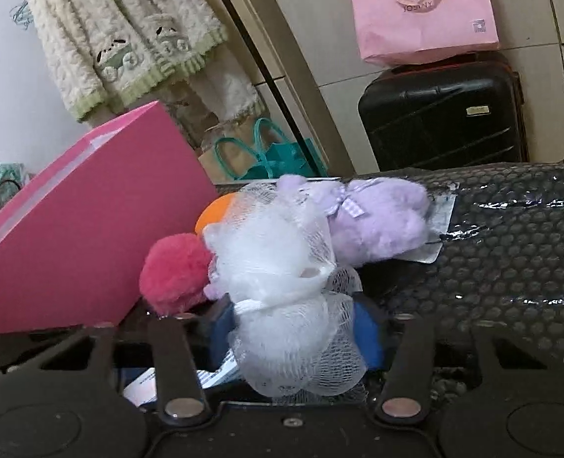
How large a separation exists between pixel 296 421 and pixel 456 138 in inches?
29.89

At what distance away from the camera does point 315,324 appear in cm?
12.1

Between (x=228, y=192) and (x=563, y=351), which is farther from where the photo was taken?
(x=228, y=192)

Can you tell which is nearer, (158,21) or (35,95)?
(158,21)

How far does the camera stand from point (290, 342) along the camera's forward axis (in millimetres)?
118

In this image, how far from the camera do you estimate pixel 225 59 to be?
1.17m

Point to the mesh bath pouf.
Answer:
(277, 271)

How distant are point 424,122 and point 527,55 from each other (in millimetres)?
349

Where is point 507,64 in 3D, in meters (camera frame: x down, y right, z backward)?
(-0.350, 0.479, -0.618)

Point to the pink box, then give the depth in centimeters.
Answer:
[65,222], 22.1 centimeters

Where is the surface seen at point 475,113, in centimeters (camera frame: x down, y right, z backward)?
(-22.8, 38.2, -62.8)

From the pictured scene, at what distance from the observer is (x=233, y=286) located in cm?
12.8

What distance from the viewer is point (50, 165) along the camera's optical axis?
37.3cm

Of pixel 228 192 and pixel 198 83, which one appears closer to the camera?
pixel 228 192

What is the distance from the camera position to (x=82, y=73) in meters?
0.83

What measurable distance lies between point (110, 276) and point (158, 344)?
191mm

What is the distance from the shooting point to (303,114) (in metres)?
1.25

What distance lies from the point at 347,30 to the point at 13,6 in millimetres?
1437

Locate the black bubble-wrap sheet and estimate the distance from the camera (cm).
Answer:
[519,262], 13.8 cm

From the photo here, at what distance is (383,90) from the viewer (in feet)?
2.42

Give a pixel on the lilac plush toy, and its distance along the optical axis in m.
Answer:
(376, 217), 0.165 m
